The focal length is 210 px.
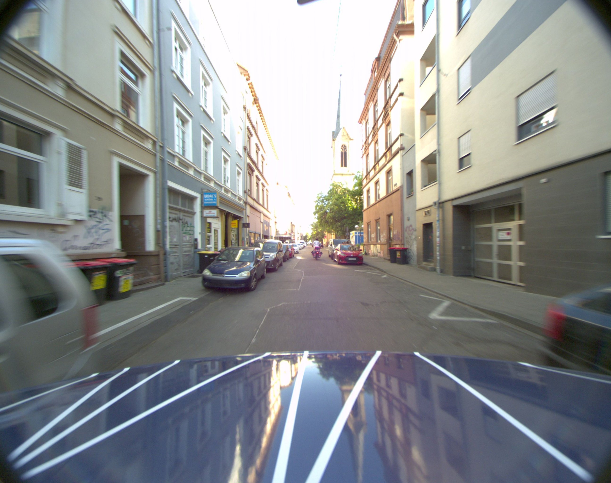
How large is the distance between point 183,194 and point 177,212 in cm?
84

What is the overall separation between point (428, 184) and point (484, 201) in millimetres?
4507

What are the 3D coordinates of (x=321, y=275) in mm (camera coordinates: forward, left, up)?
(10539, -721, -1550)

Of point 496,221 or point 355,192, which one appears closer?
point 496,221

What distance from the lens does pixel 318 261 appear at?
17.8 metres

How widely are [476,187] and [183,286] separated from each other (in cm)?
1163

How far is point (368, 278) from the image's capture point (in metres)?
9.93

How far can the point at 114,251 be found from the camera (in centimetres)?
614

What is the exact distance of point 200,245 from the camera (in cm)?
1082

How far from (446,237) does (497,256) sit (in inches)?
77.8

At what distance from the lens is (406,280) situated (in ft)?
30.7

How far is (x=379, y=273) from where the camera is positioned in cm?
1168

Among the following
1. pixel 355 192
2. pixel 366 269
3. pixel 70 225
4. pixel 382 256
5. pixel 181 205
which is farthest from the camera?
pixel 355 192

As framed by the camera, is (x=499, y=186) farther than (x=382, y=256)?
No

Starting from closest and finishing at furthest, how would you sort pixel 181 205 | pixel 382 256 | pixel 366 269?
1. pixel 181 205
2. pixel 366 269
3. pixel 382 256

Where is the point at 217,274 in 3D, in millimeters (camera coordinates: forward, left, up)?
(6563, 2738, -941)

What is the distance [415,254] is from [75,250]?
14260 millimetres

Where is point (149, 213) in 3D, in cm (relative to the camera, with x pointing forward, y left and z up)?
(747, 548, 107)

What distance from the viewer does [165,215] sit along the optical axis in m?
8.32

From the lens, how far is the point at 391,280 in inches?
383

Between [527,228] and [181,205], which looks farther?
[181,205]

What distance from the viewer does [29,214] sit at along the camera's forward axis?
471 centimetres

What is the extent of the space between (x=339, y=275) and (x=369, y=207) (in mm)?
13440
